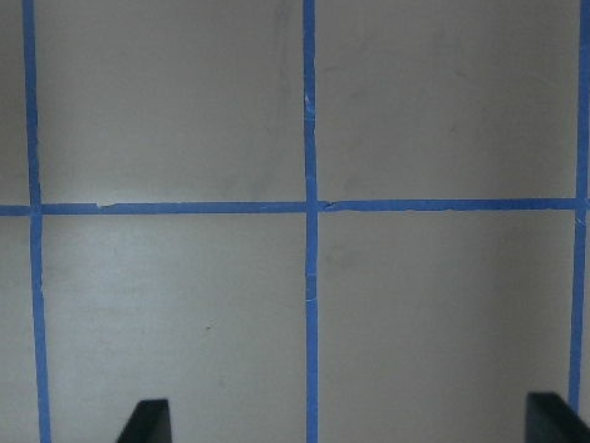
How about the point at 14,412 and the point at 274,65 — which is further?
the point at 14,412

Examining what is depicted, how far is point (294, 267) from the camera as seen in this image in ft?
1.732

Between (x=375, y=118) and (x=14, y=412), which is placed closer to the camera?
(x=375, y=118)

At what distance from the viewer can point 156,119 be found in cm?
51.5

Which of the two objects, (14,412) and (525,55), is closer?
(525,55)

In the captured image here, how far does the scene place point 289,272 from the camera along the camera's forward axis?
528 mm

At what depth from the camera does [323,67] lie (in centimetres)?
50.6

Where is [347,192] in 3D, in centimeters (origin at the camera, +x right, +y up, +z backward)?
(4.6, 2.6, -51.9)

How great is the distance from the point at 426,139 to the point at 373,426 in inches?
10.45

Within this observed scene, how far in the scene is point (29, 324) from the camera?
53.8 cm

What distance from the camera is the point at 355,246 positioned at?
524 millimetres

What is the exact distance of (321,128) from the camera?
0.513 meters

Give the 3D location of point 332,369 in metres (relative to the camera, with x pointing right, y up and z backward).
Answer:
(0.034, -0.135, -0.538)

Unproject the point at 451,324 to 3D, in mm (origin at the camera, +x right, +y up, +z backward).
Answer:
(141, -93, -531)

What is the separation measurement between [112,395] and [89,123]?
0.817 feet

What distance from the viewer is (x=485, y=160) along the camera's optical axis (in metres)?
0.513

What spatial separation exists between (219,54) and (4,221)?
0.801 ft

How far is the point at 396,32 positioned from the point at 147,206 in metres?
0.268

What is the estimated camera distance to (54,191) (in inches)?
20.62

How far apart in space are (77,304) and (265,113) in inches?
9.56

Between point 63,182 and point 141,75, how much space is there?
0.118m
